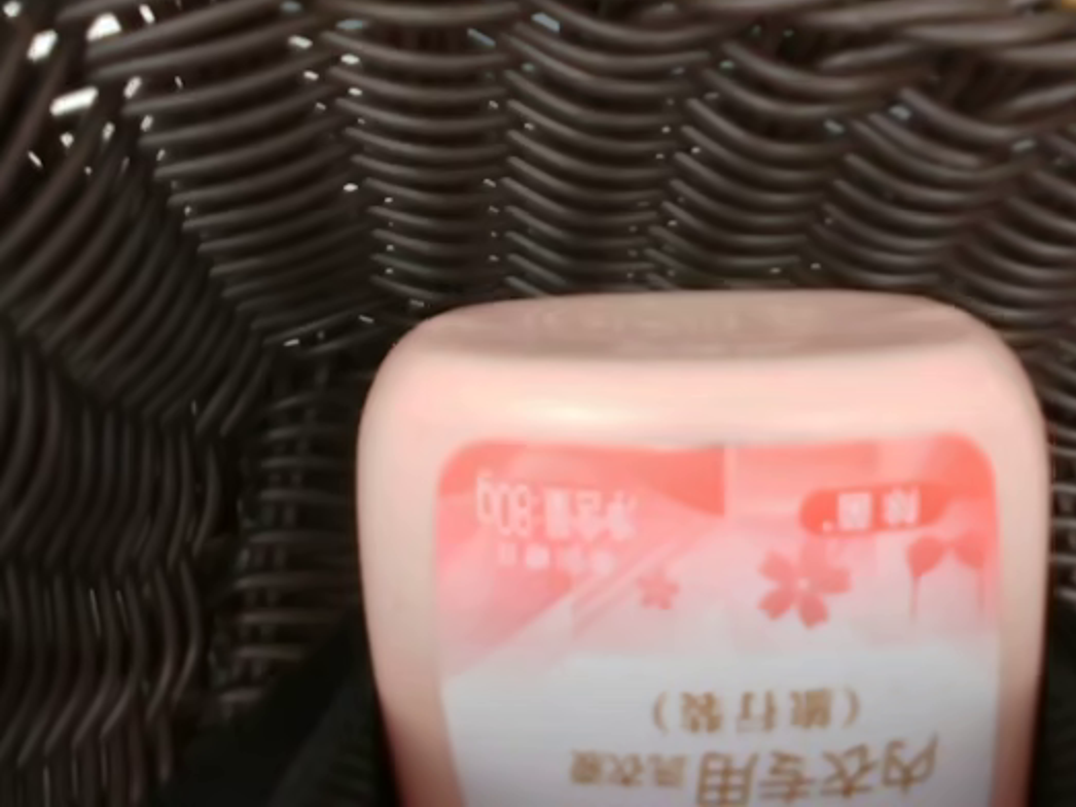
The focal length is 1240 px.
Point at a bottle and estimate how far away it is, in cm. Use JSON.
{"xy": [706, 548], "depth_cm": 8.8}
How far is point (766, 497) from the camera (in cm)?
8.7
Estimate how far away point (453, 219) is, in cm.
17.6
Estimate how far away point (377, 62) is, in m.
0.144
